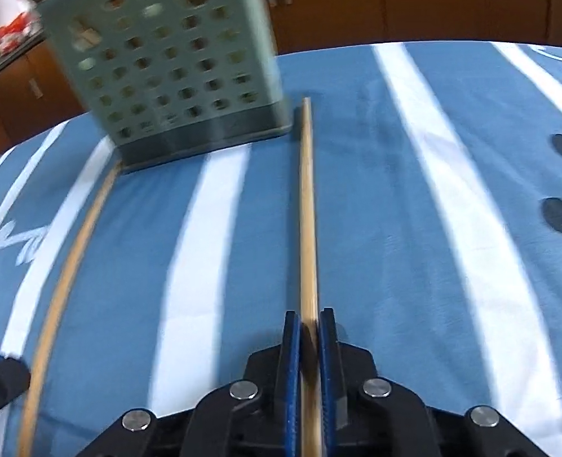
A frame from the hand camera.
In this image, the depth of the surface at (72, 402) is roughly 13.0 centimetres.
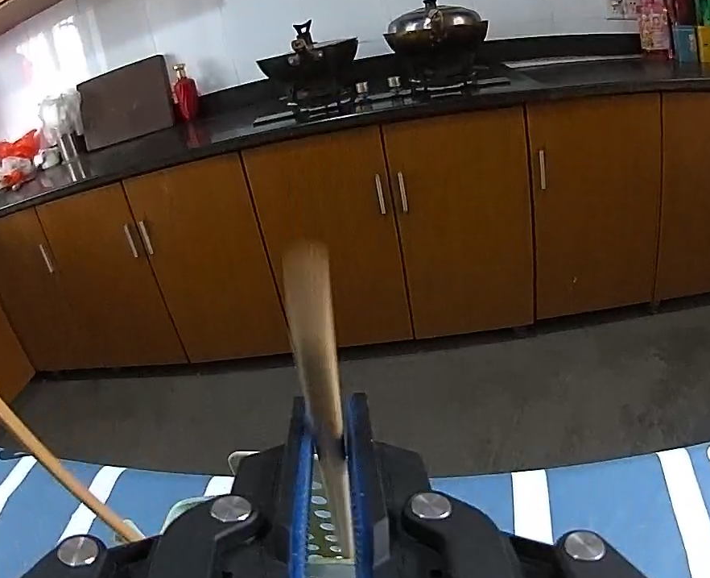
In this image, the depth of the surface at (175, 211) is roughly 137.2 centimetres.
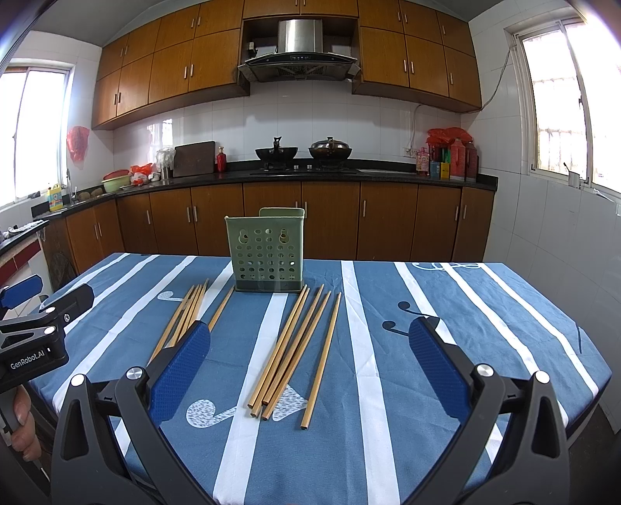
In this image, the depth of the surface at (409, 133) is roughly 186.1 centimetres.
